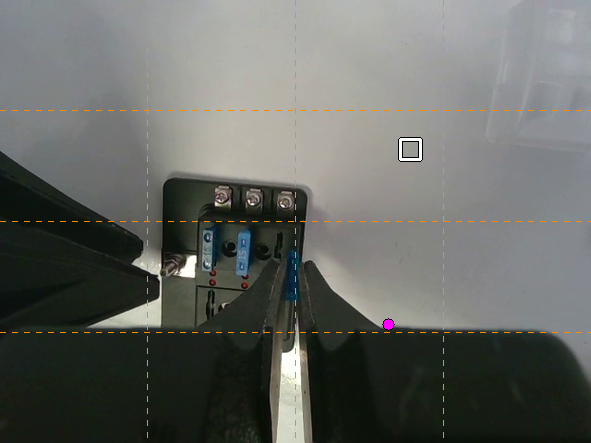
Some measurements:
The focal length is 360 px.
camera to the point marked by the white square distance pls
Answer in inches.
6.7
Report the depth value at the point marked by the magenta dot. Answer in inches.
7.4
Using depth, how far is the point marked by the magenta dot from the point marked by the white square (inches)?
3.5
